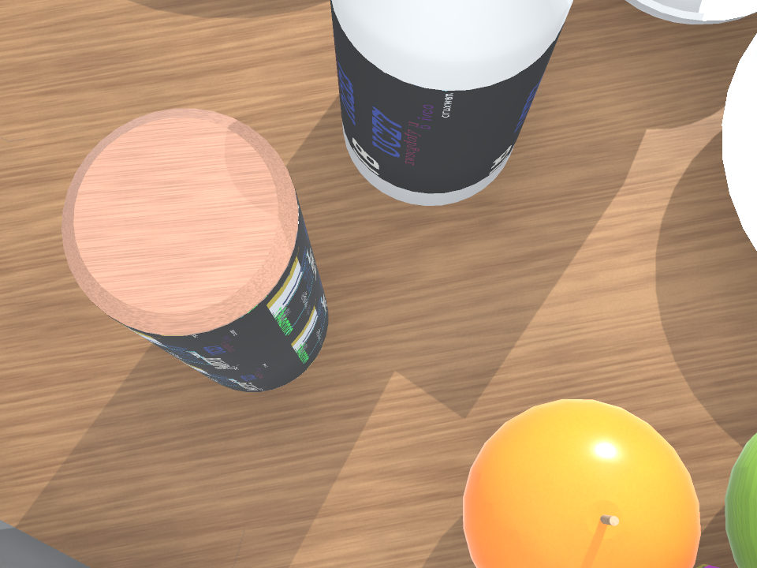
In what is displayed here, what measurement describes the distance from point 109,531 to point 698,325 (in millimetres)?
223

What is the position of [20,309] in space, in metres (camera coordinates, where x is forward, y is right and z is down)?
(0.327, -0.132, 0.009)

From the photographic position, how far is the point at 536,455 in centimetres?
25.8

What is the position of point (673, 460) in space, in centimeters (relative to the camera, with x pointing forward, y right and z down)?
(26.2, 8.7, 5.2)

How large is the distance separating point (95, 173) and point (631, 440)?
0.17 metres

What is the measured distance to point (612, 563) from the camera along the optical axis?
245 mm

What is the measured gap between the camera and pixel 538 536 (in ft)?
0.82

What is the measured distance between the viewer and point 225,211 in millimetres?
195

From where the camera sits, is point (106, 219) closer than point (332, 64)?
Yes

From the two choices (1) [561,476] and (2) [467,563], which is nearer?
(1) [561,476]

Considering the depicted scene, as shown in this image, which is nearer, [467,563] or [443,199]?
[467,563]

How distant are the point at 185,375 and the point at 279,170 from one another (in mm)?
143

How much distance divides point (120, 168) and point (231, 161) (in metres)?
0.03

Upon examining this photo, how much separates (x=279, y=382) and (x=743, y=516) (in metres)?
0.15

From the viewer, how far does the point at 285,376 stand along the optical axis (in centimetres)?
30.1

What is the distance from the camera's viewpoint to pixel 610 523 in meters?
0.24

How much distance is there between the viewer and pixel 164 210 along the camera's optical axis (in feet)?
0.64

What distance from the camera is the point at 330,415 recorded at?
12.55 inches

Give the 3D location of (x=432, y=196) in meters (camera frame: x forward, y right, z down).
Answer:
(0.325, 0.020, -0.032)

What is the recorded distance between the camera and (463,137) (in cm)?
27.1

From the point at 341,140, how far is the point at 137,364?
0.11 metres

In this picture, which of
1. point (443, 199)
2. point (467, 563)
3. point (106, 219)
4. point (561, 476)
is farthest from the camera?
point (443, 199)

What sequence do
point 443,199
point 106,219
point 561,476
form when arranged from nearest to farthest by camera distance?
point 106,219, point 561,476, point 443,199
